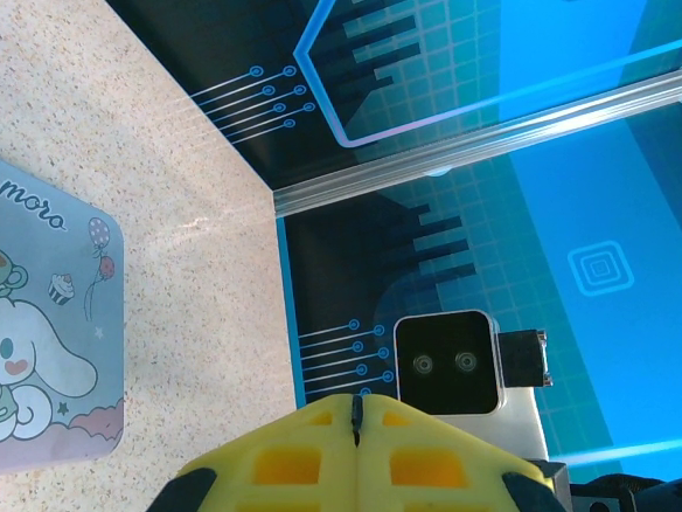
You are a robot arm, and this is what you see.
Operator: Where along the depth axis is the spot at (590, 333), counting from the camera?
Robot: 63.7 centimetres
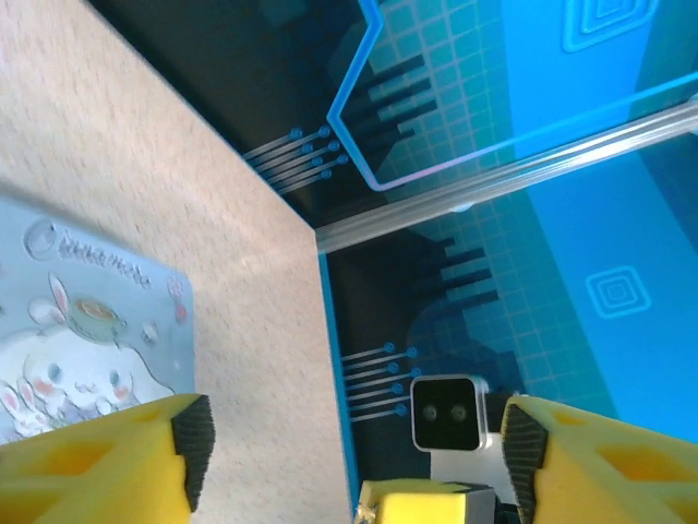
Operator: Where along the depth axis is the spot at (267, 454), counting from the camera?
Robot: 47.8 centimetres
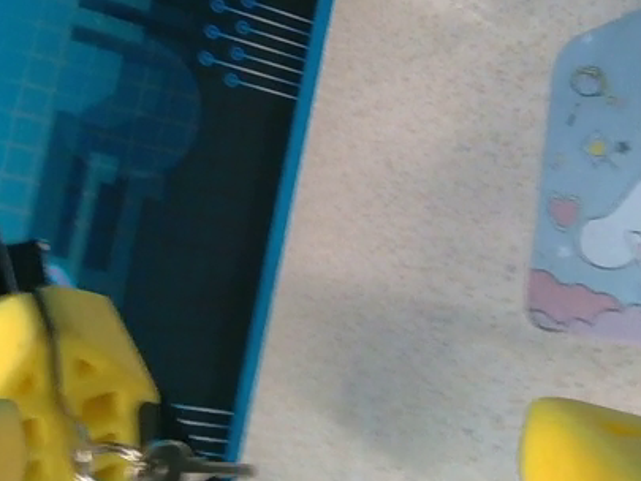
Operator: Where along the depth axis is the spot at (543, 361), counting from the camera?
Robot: 36.0 centimetres
